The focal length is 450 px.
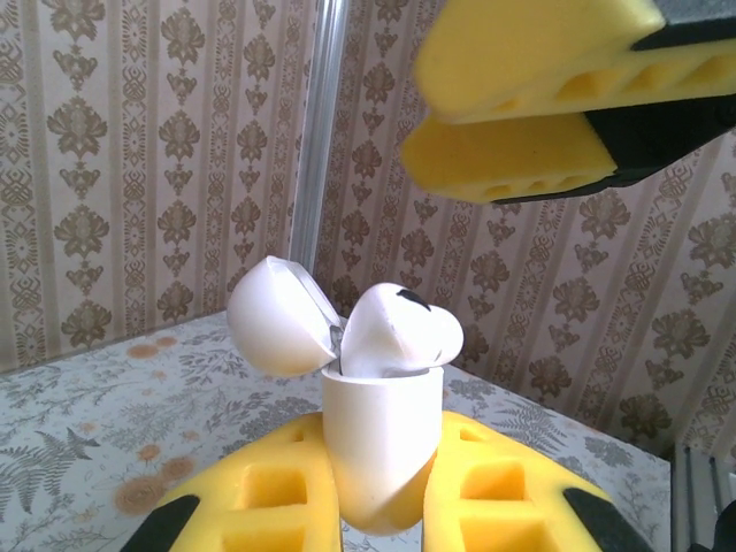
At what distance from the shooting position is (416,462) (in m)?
0.070

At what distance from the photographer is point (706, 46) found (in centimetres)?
6.9

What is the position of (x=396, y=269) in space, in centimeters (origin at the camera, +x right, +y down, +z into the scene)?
(4.6, -1.3, 85.9)

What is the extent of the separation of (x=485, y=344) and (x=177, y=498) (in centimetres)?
76.1

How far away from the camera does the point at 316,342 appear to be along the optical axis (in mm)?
69

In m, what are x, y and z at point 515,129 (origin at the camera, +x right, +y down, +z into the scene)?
(0.042, -0.043, 0.132)

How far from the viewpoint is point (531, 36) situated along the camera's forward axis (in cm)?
7.3

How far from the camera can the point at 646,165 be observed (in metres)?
0.134

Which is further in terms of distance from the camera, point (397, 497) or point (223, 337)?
point (223, 337)

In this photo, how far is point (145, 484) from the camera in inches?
16.71

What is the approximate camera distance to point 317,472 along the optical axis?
0.067 m

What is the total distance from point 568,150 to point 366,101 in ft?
2.485

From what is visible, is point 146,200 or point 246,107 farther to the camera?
point 246,107

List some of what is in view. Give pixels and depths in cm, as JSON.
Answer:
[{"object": "white charging case", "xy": [380, 443], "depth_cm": 6.9}]

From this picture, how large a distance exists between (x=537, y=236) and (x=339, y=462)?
0.688 m

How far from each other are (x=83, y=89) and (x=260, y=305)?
63.2 cm

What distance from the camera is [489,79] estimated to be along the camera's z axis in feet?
0.259

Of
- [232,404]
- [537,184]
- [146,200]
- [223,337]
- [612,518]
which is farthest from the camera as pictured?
[223,337]
